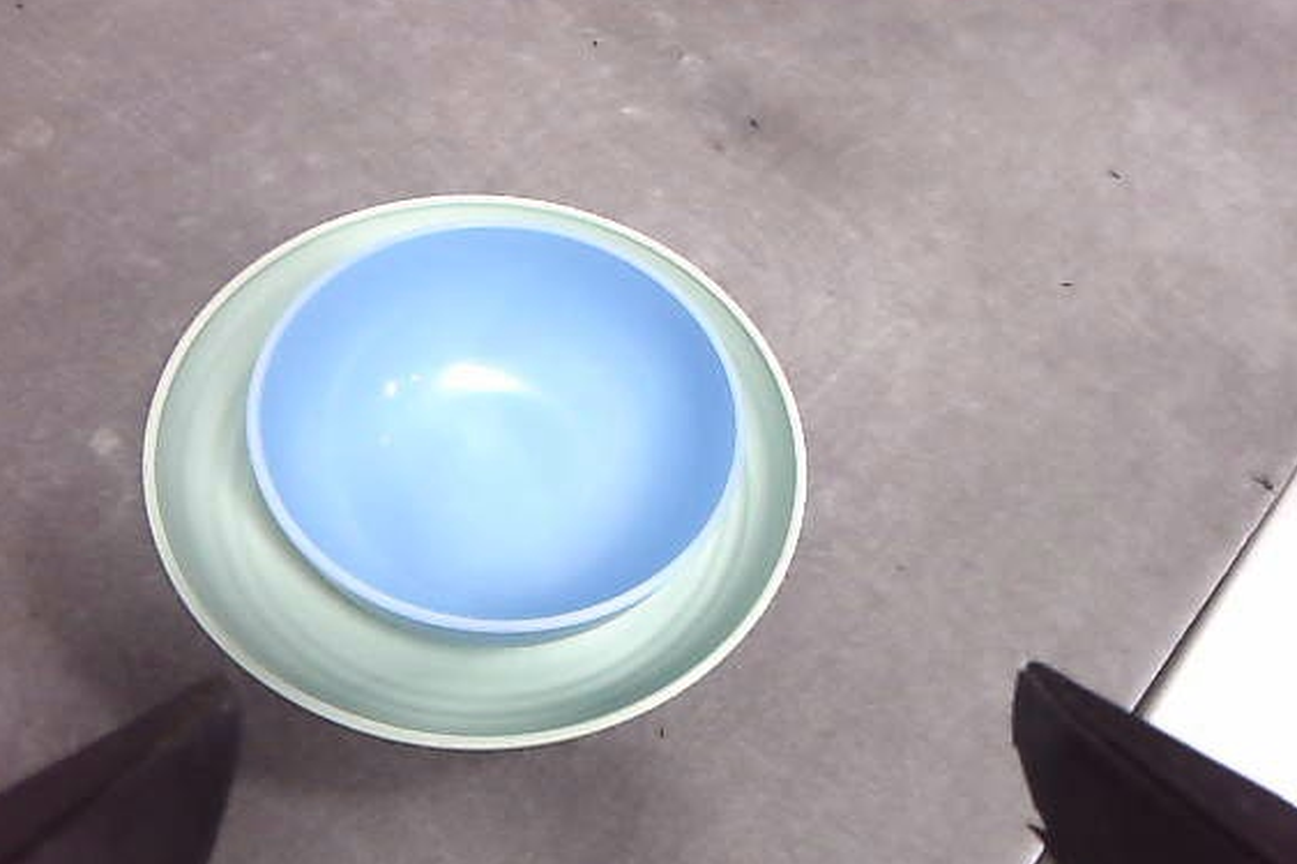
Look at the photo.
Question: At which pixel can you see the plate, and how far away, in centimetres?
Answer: (272, 611), 26 centimeters

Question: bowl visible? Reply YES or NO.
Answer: YES.

